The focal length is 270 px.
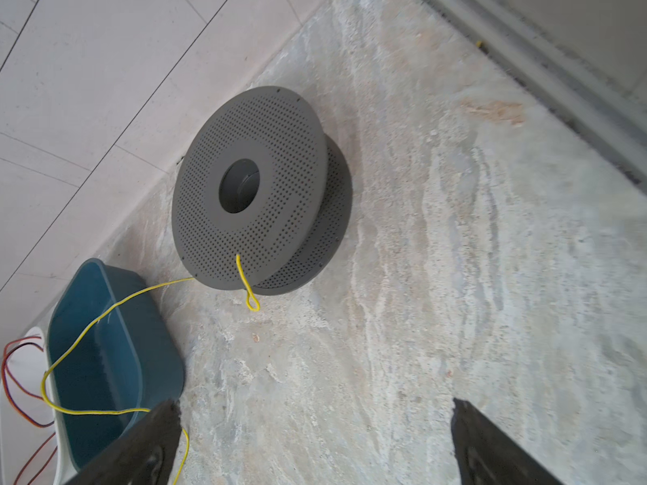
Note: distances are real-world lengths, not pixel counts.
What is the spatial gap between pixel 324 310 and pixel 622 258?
8.99 inches

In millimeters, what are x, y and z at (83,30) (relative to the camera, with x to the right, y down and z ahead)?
(-265, -220, 307)

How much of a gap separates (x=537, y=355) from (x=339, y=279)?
0.167 meters

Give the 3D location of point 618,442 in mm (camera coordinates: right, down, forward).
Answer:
(190, 120, 175)

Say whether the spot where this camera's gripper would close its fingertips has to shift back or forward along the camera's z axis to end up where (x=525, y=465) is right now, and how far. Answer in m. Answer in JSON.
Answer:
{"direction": "back", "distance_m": 0.028}

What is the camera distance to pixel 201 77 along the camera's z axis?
1.307 feet

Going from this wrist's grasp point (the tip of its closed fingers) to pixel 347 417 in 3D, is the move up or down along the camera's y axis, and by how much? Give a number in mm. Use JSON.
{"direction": "down", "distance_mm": 96}

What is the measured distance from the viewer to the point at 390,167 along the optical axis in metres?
0.284

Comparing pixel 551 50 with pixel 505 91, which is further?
pixel 551 50

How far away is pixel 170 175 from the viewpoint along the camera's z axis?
0.445 meters

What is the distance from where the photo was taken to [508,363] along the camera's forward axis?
0.207 m

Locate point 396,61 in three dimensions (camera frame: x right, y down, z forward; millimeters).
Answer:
(77, -180, 309)

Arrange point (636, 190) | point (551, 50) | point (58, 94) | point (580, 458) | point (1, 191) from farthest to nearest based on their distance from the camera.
point (1, 191)
point (58, 94)
point (551, 50)
point (636, 190)
point (580, 458)

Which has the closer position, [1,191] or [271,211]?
[271,211]

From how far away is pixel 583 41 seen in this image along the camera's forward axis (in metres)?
0.263

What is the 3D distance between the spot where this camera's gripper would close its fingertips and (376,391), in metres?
0.174

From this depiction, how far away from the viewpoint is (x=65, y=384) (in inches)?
14.02

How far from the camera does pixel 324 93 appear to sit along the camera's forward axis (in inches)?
13.47

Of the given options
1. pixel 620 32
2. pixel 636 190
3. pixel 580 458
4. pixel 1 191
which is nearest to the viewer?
pixel 580 458

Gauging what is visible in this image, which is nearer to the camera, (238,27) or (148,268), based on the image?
(238,27)

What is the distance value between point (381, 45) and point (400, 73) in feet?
0.152

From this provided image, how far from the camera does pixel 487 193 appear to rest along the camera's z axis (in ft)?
0.791

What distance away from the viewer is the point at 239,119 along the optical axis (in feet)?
0.974

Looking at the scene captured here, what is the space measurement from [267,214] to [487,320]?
8.03 inches

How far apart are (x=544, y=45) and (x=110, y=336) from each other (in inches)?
25.72

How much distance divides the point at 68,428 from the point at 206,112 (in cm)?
45.1

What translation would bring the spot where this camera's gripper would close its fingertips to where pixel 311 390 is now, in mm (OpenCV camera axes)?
(-7, 83, 175)
